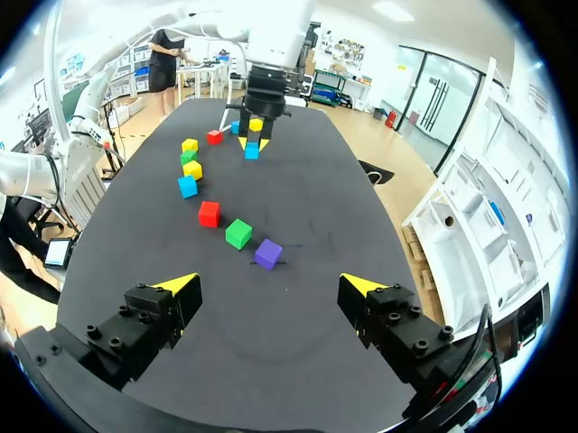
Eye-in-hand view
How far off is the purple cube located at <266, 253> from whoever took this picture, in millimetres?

It's roughly 263 mm from the lens.

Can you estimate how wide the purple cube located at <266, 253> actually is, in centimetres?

Just about 3.3 cm.

